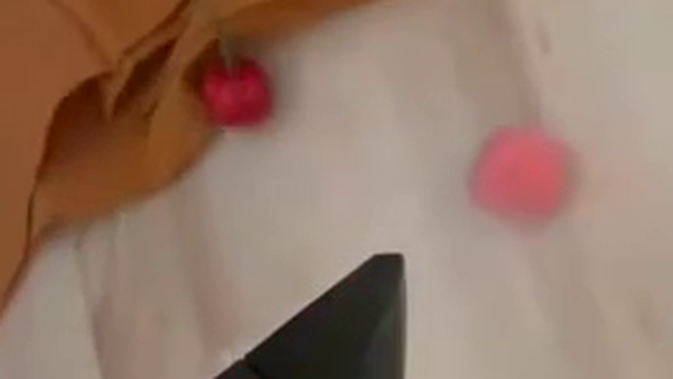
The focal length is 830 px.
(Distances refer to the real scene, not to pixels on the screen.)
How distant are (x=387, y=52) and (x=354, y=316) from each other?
0.207 m

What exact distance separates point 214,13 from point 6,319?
151mm

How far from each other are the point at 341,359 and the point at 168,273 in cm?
24.6

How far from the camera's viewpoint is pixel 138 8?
0.314 metres

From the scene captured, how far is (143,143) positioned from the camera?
31.5 cm

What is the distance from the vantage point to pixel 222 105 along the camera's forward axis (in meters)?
0.286

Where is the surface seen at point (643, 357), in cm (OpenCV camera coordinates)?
(9.3, 5.1, 24.2)

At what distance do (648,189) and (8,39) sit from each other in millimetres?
245

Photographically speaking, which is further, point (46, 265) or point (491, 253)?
point (46, 265)

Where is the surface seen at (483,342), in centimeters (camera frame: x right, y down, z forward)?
(4.8, 4.9, 26.4)

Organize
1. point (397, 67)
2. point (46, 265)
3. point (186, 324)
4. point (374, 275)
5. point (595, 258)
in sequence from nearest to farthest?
point (374, 275) < point (595, 258) < point (397, 67) < point (186, 324) < point (46, 265)

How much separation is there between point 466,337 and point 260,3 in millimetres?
130

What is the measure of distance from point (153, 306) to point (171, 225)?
3.0 cm

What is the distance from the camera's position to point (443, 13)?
277 millimetres

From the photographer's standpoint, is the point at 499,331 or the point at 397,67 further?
the point at 397,67

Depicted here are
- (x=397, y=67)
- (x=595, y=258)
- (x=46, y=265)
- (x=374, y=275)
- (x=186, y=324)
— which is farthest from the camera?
(x=46, y=265)

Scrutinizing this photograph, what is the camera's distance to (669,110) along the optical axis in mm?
244

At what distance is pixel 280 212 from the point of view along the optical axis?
11.73 inches

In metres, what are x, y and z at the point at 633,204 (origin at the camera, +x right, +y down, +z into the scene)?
(0.092, 0.005, 0.246)

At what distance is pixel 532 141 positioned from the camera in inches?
9.48

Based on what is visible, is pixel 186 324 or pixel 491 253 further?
pixel 186 324

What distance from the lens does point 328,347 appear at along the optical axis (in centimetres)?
8.0

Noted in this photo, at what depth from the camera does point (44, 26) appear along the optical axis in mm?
327
